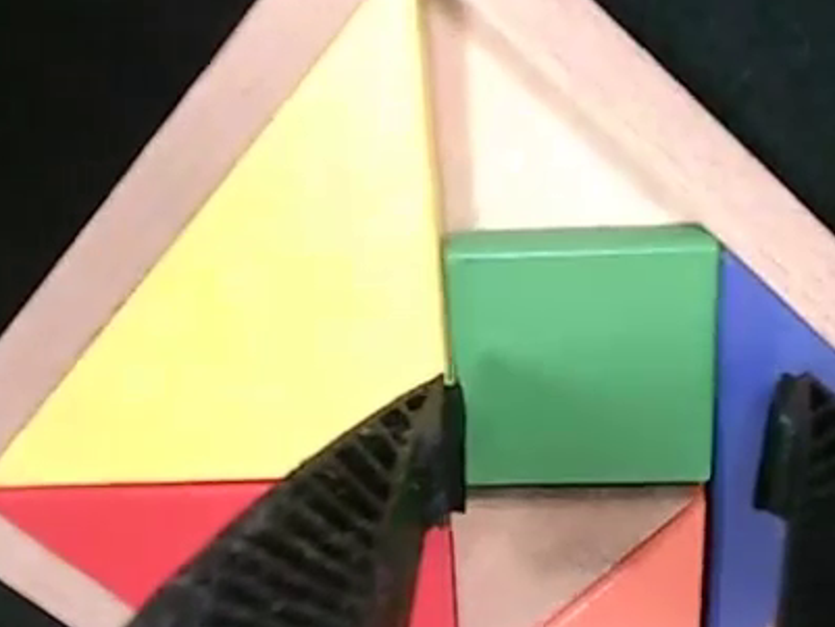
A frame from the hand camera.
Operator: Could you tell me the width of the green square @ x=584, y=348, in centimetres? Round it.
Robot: Approximately 4 centimetres
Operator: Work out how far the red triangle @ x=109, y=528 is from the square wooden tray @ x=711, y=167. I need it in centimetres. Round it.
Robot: Approximately 10 centimetres
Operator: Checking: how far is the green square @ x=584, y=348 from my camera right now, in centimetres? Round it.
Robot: Approximately 13 centimetres
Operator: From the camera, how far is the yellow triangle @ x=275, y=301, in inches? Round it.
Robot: Approximately 5 inches
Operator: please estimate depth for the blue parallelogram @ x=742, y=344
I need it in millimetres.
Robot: Approximately 133 millimetres
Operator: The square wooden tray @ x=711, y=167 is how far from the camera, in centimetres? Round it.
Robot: Approximately 12 centimetres
